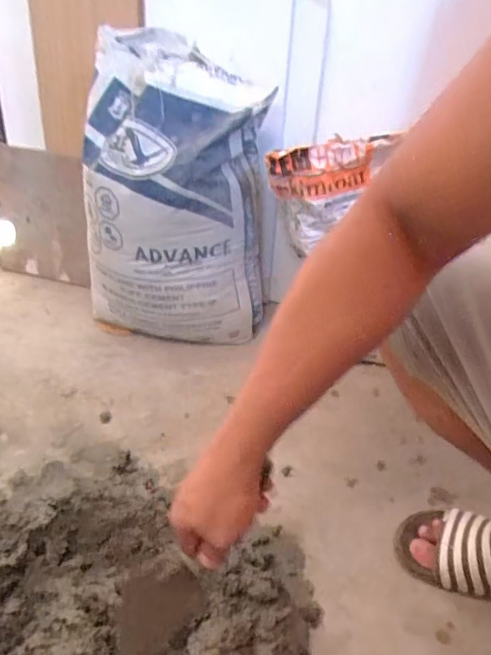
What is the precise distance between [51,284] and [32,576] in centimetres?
78.9

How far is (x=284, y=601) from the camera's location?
22.50 inches

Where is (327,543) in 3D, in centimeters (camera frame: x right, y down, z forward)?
(11.4, 30.2, 68.4)

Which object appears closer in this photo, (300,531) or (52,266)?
(300,531)

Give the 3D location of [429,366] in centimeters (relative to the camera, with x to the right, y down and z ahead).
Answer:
(18.0, 3.8, 48.0)

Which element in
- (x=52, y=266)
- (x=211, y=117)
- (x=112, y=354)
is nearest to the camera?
(x=211, y=117)

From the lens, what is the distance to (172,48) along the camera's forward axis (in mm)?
898

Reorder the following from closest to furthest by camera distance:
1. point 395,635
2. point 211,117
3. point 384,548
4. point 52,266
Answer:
point 395,635, point 384,548, point 211,117, point 52,266

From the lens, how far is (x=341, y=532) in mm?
698

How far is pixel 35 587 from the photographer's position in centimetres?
60.9

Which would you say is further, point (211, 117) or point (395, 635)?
point (211, 117)

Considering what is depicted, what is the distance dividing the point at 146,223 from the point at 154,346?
27.8 centimetres

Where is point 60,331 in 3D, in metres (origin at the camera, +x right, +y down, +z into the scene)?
(-0.407, 0.008, 1.078)

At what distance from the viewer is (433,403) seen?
51.7 cm

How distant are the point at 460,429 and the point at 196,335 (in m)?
0.592

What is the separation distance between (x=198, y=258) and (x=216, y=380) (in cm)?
23.4

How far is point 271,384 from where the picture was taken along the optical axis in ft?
1.286

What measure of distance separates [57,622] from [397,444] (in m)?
0.570

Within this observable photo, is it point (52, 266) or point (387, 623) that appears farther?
point (52, 266)

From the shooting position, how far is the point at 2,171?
120.7 cm

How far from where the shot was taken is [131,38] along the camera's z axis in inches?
35.09

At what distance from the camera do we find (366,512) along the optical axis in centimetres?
72.6

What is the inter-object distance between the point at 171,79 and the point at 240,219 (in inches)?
10.08
